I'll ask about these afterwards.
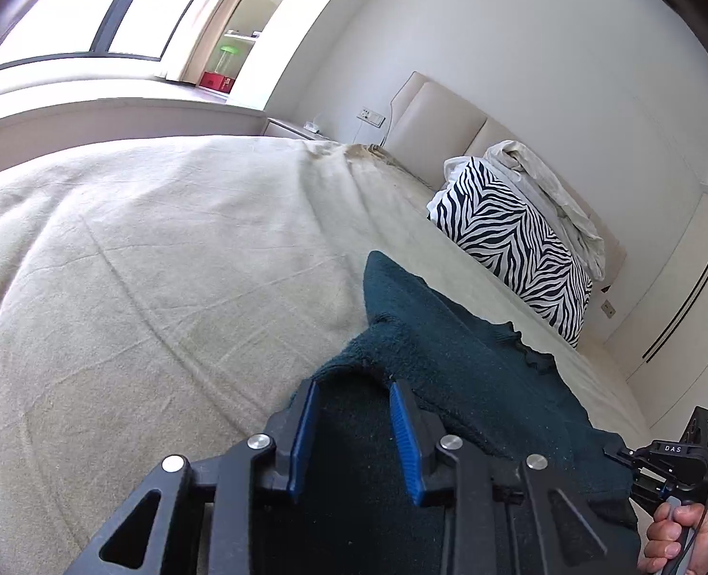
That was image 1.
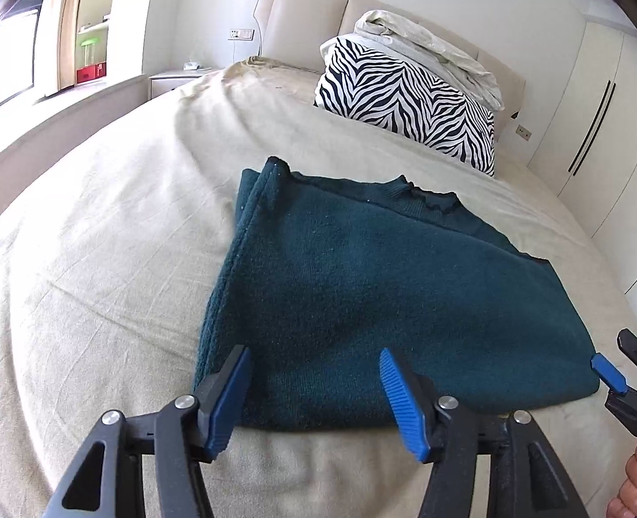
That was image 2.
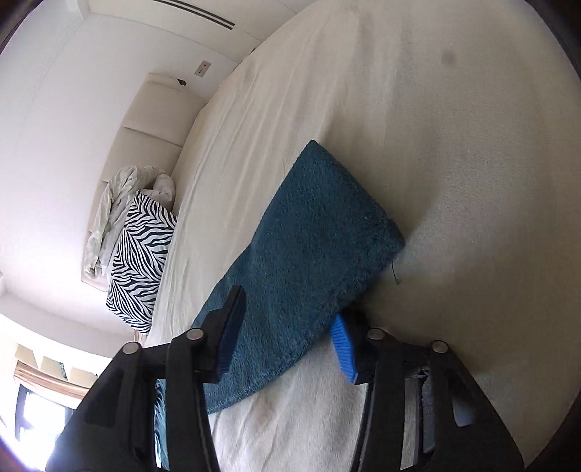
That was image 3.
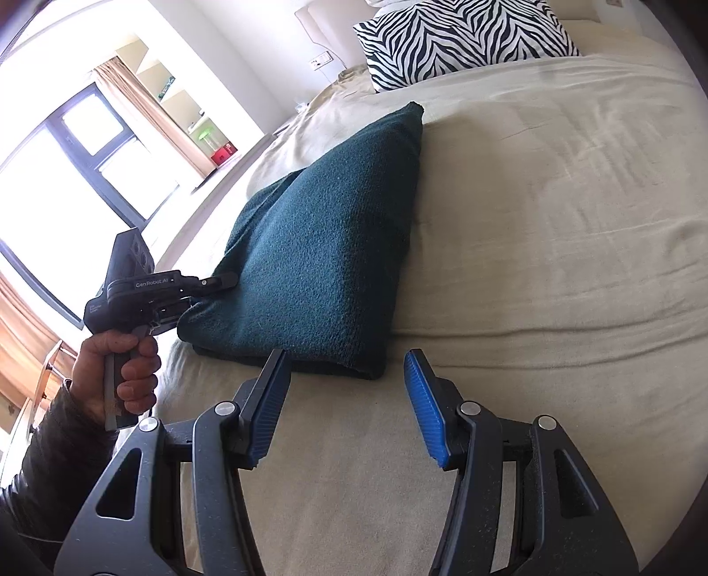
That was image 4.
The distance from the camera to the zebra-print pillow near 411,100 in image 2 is 63.3cm.
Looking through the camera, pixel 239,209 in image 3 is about 25.4cm away.
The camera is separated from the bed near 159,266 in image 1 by 13.8cm.
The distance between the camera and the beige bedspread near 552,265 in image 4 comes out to 12.4cm.
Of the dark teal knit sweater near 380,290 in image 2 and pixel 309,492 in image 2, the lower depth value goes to pixel 309,492 in image 2.
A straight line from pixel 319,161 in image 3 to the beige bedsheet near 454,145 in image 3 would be 8.9cm long.
